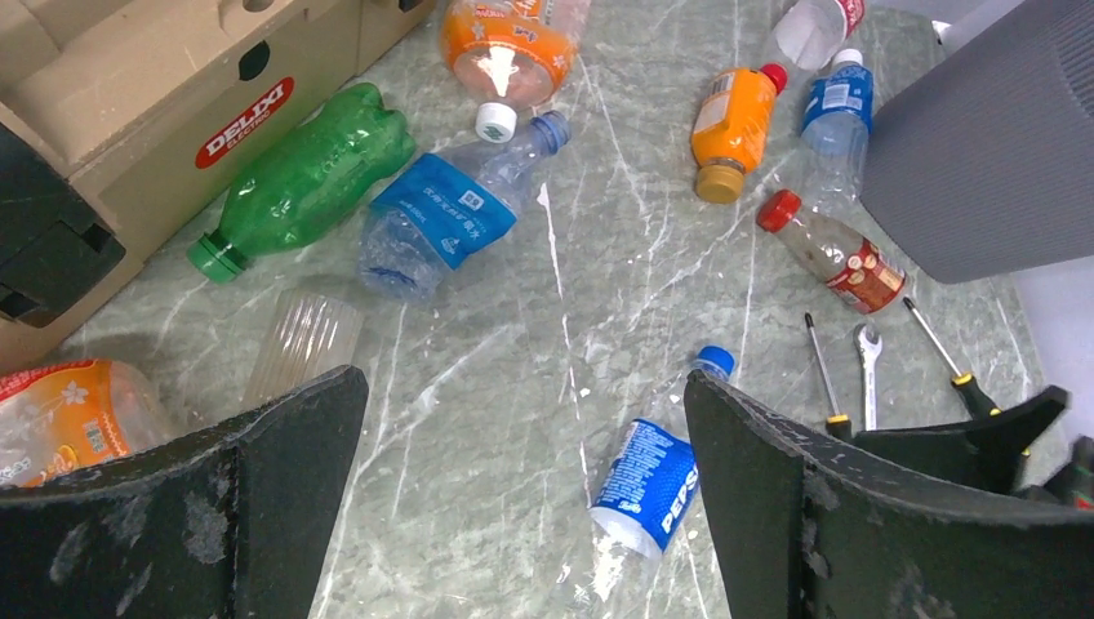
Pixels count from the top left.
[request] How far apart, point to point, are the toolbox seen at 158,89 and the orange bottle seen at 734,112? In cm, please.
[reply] approx. 43.5 centimetres
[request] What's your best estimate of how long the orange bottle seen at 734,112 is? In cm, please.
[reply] approx. 12.3 centimetres
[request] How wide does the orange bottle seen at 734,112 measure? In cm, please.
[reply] approx. 6.4 centimetres
